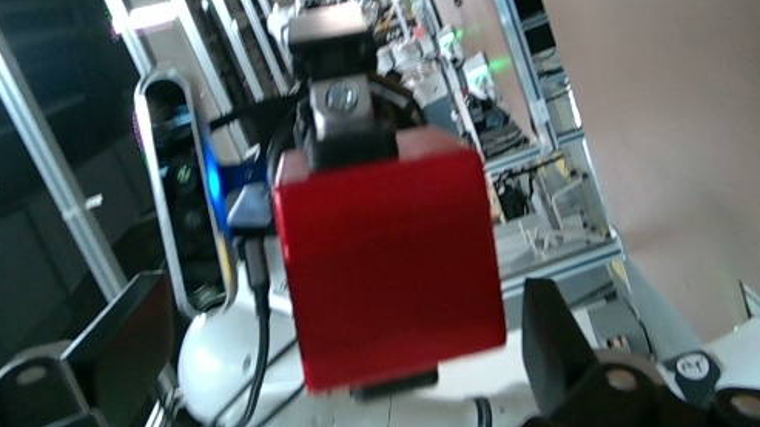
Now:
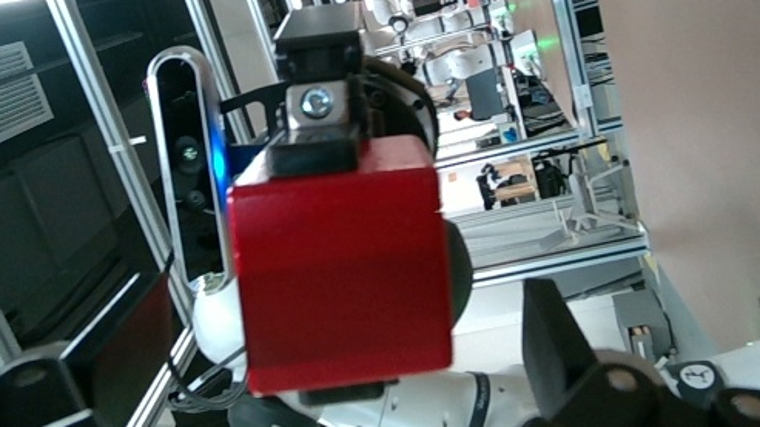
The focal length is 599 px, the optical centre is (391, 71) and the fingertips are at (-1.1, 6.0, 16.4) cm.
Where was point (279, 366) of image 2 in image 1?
[335, 356]
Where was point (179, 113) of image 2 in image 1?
[171, 135]
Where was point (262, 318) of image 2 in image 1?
[318, 301]
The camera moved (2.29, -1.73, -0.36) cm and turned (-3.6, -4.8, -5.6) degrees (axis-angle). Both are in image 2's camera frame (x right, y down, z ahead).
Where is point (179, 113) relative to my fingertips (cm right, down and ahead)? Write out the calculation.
Match in image 1: (171, 135)
Lens distortion: small
Corrected for the turn = (171, 135) rotated by (3.6, 4.8, 5.6) degrees = (224, 77)
Parallax in x = 224 - 179 = 45 px
Pixels from centre = 224 - 391 = -167 px
Depth = (focal length * move right - pixels from centre * move ahead) / parallax = (599 * 2.29 - (-167) * (-0.36)) / 45 = (1371.71 - 60.12) / 45 = 1311.59 / 45 = 29.1 cm
Right of the camera = (x - centre x) * depth / focal length = (179 - 391) * 29.1 / 599 = -10.3 cm
Down from the camera = (y - centre y) * depth / focal length = (113 - 71) * 29.1 / 599 = 2.0 cm
From the fingertips = (right, down, depth) - fingertips = (-10.3, 2.0, 29.1) - (-1.1, 6.0, 16.4) = (-9.2, -4.0, 12.7) cm
Would the fingertips close on that exact spot? no
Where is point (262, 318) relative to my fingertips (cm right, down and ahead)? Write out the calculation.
Match in image 1: (318, 301)
Lens distortion: small
Corrected for the turn = (318, 301) rotated by (3.6, 4.8, 5.6) degrees = (350, 252)
Parallax in x = 350 - 262 = 88 px
Pixels from centre = 350 - 391 = -41 px
Depth = (focal length * move right - pixels from centre * move ahead) / parallax = (599 * 2.29 - (-41) * (-0.36)) / 88 = (1371.71 - 14.76) / 88 = 1356.95 / 88 = 15.4 cm
Right of the camera = (x - centre x) * depth / focal length = (262 - 391) * 15.4 / 599 = -3.3 cm
Down from the camera = (y - centre y) * depth / focal length = (318 - 71) * 15.4 / 599 = 6.4 cm
From the fingertips = (right, down, depth) - fingertips = (-3.3, 6.4, 15.4) - (-1.1, 6.0, 16.4) = (-2.2, 0.4, -1.0) cm
Would the fingertips close on that exact spot? maybe
